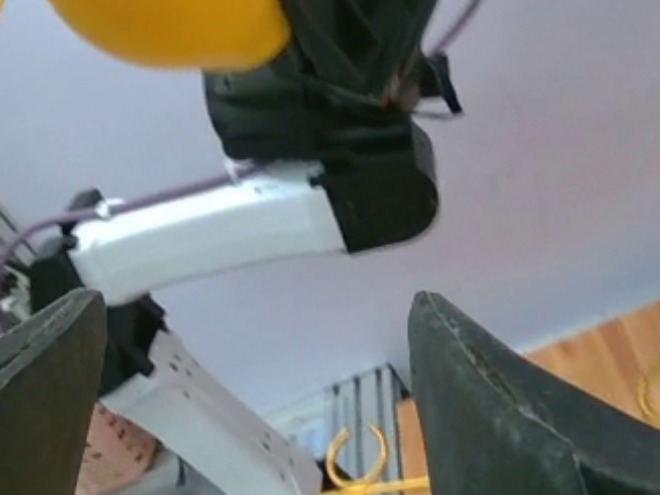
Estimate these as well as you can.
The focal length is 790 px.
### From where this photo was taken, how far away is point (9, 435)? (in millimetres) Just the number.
99

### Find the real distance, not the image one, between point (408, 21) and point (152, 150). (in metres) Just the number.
0.528

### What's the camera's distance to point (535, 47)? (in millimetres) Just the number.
779

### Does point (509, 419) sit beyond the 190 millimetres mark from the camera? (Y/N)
N

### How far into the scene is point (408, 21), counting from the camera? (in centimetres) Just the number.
35.8

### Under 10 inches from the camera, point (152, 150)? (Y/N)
N

